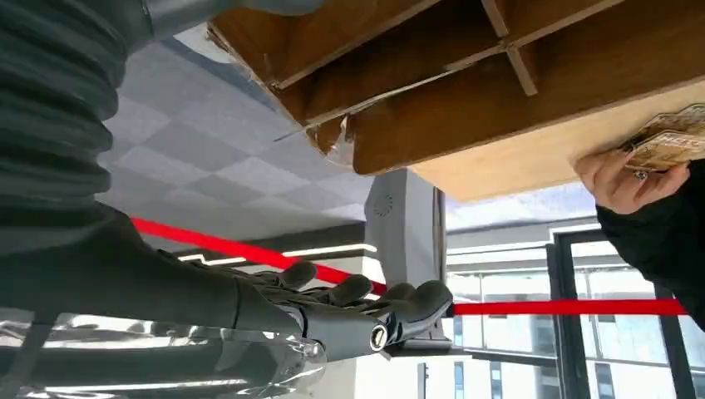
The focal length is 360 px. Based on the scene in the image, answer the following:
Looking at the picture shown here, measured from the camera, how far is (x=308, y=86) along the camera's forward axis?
0.19 meters

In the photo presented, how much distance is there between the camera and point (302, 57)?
166 mm

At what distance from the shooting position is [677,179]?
1.309ft

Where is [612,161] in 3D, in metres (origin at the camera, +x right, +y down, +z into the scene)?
(0.298, -0.047, 0.410)

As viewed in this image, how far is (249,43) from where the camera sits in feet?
0.55

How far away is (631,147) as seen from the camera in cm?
39.7

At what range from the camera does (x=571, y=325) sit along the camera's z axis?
290.9cm

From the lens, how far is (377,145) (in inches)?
7.59

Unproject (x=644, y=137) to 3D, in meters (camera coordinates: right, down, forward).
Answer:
(0.321, -0.071, 0.392)

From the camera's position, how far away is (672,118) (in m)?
0.35

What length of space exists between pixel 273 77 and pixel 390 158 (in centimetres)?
7.0

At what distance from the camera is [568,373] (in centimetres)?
278.3

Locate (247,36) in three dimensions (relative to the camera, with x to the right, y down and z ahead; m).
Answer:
(-0.050, -0.077, 0.168)
